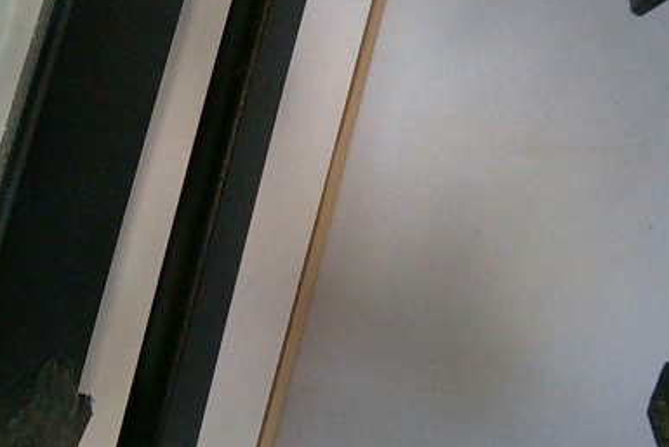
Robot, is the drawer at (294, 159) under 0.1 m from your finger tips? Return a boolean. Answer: False
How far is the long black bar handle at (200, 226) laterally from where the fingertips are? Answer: 0.022 m to the left.
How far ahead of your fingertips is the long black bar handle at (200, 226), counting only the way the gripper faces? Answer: 0.016 m.
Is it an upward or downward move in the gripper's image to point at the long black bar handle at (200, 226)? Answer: Up.
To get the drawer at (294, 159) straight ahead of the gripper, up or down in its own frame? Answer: Down.
